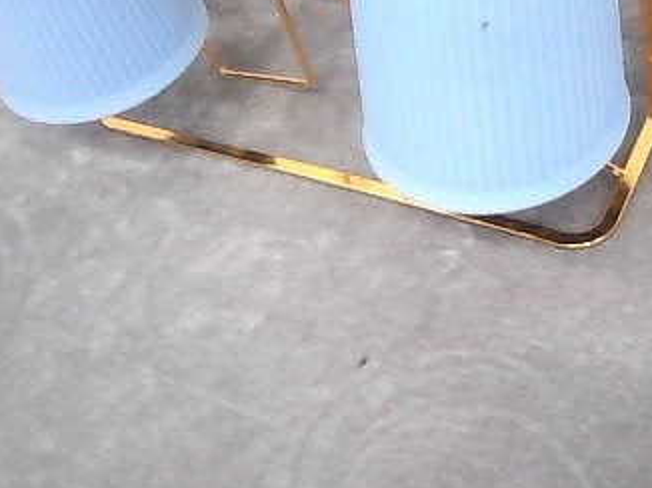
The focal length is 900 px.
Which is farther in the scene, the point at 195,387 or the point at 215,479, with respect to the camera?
the point at 195,387

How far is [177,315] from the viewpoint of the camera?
1.075 ft

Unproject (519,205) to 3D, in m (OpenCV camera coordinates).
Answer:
(0.055, -0.011, 0.259)

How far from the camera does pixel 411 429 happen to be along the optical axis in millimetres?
272

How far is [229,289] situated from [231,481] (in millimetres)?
76

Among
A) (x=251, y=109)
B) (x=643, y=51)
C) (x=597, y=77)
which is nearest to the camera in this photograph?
(x=597, y=77)

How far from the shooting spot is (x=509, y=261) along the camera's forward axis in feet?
0.985

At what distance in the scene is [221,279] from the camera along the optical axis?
33.2 centimetres

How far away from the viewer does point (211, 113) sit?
0.391 m

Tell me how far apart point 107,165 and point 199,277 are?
8.2cm

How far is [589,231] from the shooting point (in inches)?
11.66

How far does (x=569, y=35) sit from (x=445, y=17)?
3.3cm

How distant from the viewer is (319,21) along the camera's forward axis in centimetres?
40.8

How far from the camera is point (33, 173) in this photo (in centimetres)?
40.0

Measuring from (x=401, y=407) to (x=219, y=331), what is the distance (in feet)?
0.247

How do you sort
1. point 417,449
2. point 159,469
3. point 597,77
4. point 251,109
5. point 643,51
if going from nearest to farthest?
1. point 597,77
2. point 417,449
3. point 159,469
4. point 643,51
5. point 251,109

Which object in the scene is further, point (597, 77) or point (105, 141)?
point (105, 141)

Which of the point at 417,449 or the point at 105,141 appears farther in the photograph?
the point at 105,141

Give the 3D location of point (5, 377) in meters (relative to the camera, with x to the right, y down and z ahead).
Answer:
(-0.115, 0.048, 0.333)

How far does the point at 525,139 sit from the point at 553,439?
3.42 inches

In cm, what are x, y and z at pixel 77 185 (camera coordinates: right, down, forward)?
(-10.2, -2.4, 38.7)

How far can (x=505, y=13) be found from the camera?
8.88 inches

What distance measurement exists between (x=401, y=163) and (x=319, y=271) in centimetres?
6.9
